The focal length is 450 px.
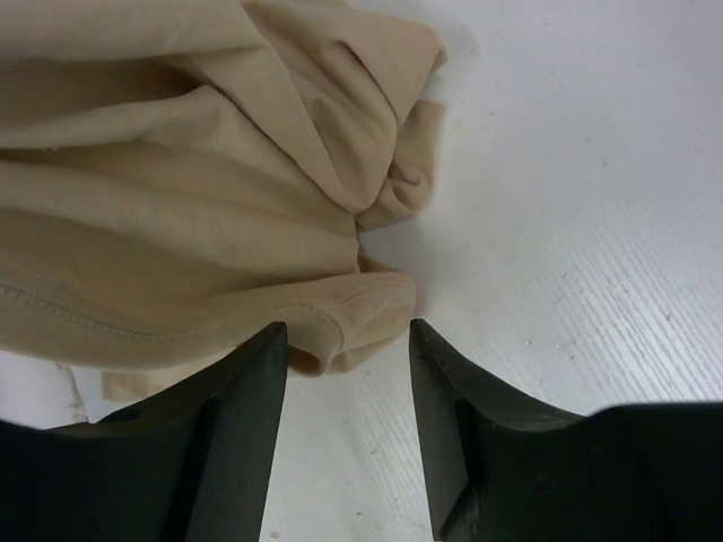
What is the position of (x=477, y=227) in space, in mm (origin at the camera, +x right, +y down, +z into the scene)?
(62, -25, 243)

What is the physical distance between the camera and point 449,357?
0.11m

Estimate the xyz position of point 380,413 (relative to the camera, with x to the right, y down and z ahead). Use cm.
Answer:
(0.9, 7.9, 25.4)

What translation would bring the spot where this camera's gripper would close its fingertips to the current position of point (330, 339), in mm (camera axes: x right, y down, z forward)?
(-9, 8, 38)

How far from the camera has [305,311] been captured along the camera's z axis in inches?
7.39

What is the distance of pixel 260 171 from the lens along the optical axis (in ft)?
0.67

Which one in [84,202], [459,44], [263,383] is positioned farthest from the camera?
[459,44]

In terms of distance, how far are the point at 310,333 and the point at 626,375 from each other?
6.03 inches

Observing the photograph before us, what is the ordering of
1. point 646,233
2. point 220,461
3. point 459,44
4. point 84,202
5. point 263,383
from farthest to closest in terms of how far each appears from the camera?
point 459,44 > point 646,233 > point 84,202 > point 263,383 > point 220,461

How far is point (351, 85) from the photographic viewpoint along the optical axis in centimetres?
20.7

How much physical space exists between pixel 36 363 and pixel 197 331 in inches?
10.90

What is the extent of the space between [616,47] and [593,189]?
0.242ft

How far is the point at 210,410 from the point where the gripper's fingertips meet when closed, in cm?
7.4

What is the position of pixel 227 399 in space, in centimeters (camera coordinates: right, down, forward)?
(-2.6, 2.4, 8.5)

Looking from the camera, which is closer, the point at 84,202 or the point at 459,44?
the point at 84,202

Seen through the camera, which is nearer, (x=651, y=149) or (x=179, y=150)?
(x=179, y=150)

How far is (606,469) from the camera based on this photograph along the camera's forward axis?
3.5 centimetres

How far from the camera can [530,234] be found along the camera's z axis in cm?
23.3

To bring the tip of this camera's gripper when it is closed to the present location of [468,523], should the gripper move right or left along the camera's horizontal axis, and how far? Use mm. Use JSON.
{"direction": "right", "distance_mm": 22}

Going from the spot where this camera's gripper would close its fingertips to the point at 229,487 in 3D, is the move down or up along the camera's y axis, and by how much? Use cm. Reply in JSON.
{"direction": "down", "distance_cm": 2.2}

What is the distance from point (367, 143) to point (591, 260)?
126 mm

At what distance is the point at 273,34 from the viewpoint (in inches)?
8.09

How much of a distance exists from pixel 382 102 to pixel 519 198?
88 millimetres

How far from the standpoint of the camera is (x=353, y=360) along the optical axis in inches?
9.93

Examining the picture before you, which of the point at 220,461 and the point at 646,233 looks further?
the point at 646,233

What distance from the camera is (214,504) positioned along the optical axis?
7.7 centimetres

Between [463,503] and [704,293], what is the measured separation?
0.20 meters
